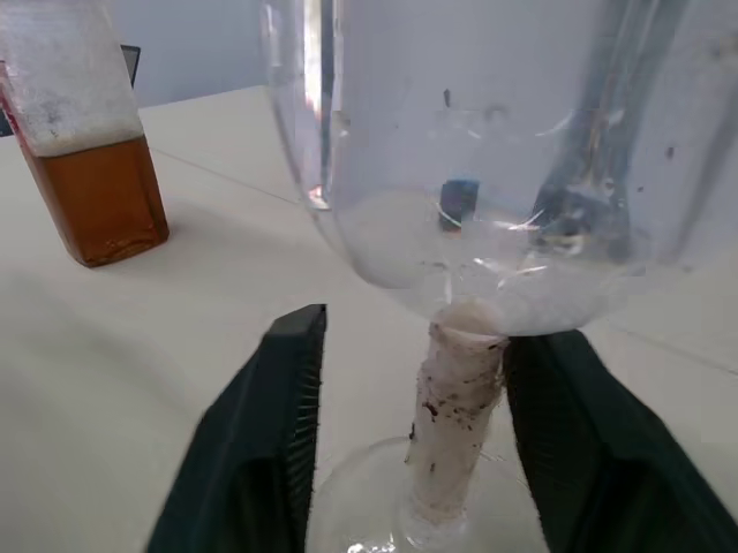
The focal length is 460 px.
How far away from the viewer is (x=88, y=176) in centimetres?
24.9

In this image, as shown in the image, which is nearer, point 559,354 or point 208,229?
point 559,354

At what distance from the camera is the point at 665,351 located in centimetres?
18.6

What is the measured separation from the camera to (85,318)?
0.220 m

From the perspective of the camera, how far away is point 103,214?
0.849ft

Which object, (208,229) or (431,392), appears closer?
(431,392)

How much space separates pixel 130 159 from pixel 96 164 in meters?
0.019

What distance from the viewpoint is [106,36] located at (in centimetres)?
23.8

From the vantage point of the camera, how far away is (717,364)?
0.179 metres

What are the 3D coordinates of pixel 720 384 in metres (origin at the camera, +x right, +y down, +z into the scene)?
(0.135, 0.040, 0.171)

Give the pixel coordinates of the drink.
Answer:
[102,196]

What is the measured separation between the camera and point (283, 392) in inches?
2.67

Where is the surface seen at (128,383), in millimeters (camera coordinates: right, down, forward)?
(-95, 42, 180)

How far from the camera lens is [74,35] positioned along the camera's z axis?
22.9cm

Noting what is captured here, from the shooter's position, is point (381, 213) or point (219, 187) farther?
point (219, 187)

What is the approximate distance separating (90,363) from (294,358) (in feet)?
0.518

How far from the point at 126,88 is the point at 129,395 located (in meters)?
0.177

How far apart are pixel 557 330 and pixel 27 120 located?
0.884ft
